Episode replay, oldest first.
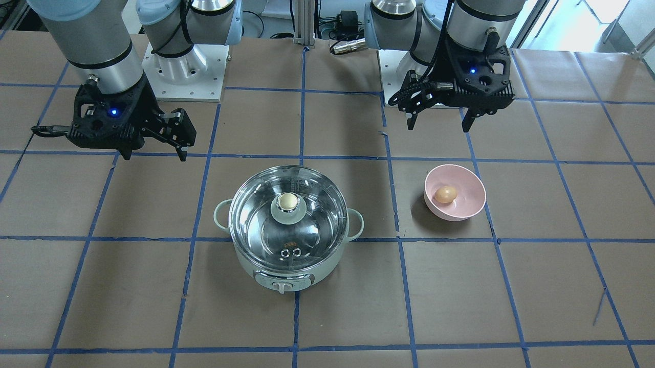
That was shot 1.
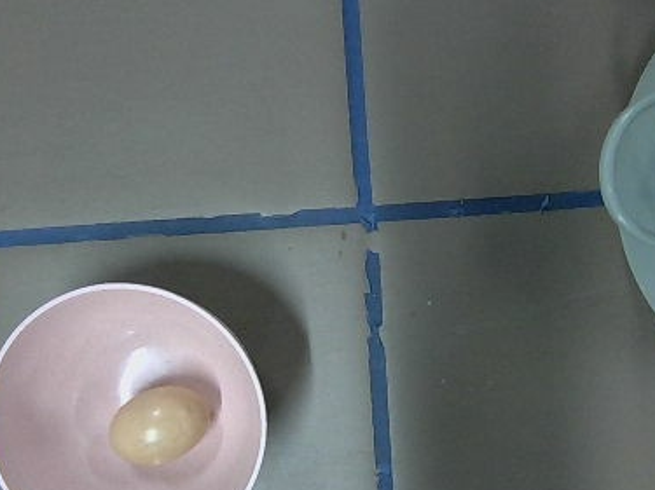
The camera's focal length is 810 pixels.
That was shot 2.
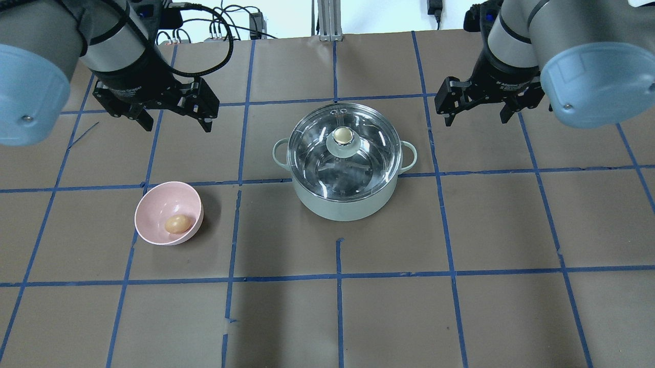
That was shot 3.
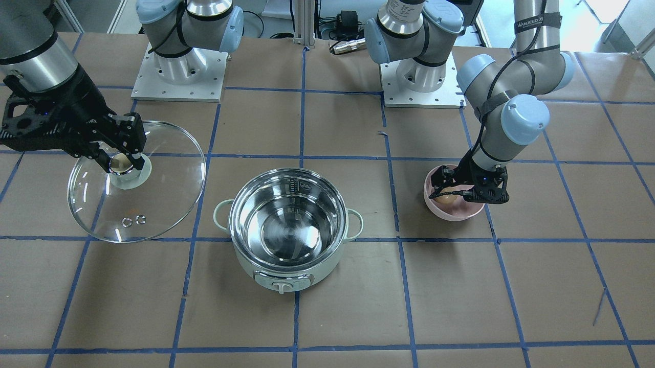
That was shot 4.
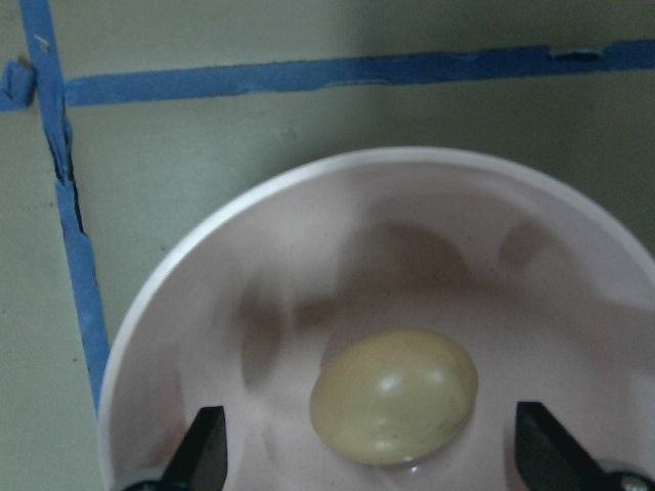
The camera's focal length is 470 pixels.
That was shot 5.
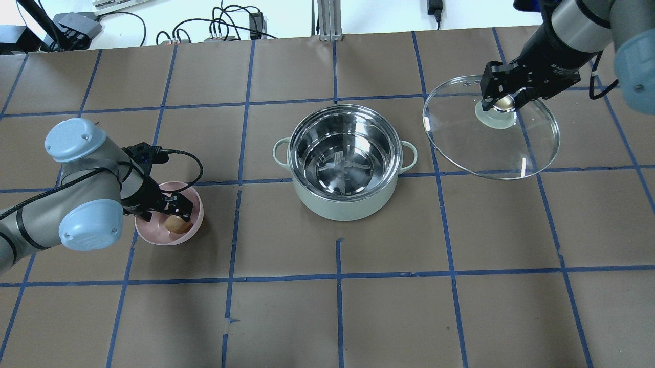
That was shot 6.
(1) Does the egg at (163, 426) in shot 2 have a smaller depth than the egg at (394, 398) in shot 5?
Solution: No
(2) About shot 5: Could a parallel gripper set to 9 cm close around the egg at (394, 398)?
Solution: Yes
